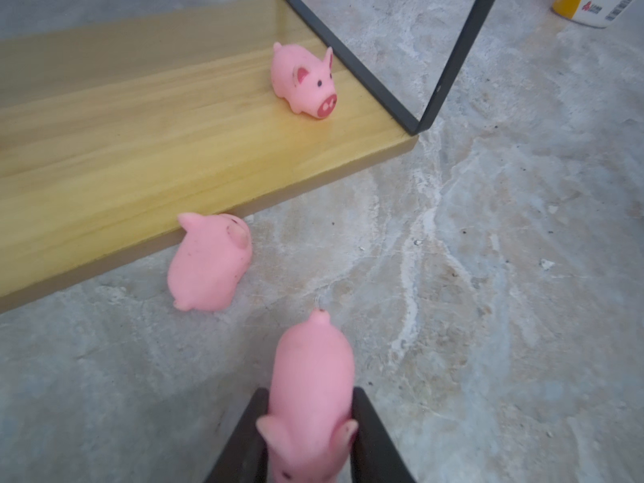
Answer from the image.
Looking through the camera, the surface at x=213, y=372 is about 11.5cm away.
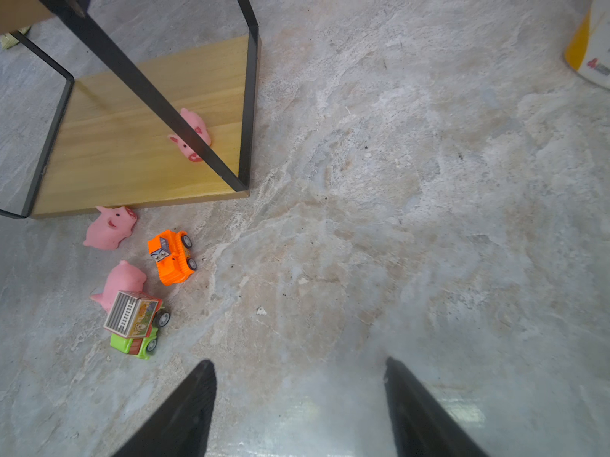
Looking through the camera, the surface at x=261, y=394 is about 19.7cm away.
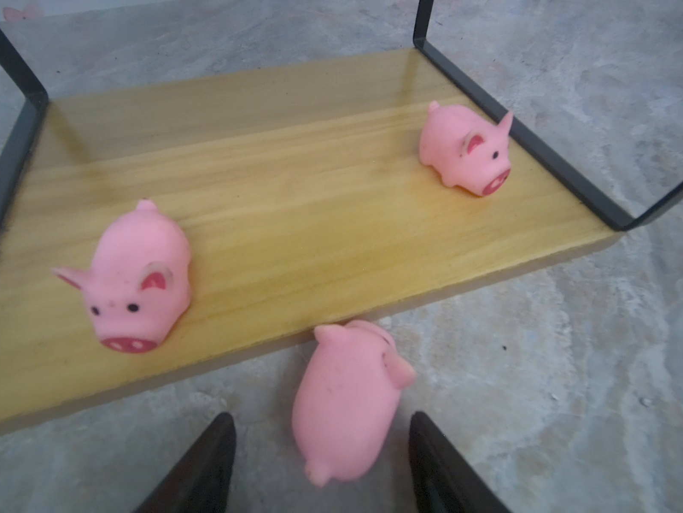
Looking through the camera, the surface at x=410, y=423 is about 9.4cm away.
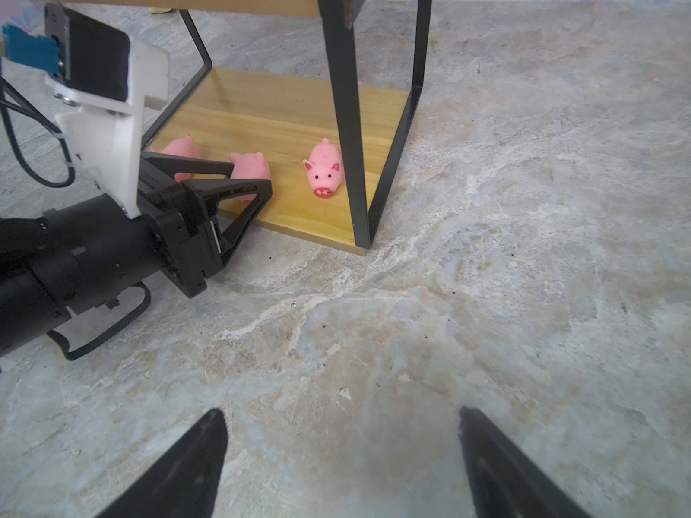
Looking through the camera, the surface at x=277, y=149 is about 30.5cm away.
